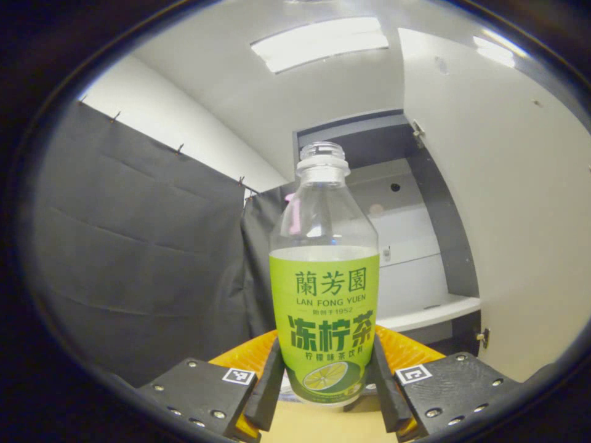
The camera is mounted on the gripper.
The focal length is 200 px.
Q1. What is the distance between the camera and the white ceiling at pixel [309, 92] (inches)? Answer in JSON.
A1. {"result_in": 65}

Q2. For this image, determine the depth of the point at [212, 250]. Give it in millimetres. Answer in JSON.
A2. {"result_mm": 1106}

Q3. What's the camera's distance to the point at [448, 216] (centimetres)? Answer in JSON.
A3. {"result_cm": 43}

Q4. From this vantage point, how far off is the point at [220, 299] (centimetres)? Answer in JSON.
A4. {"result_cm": 97}

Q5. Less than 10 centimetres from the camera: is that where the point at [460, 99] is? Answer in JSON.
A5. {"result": false}

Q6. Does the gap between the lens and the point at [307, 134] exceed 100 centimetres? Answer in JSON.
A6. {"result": false}

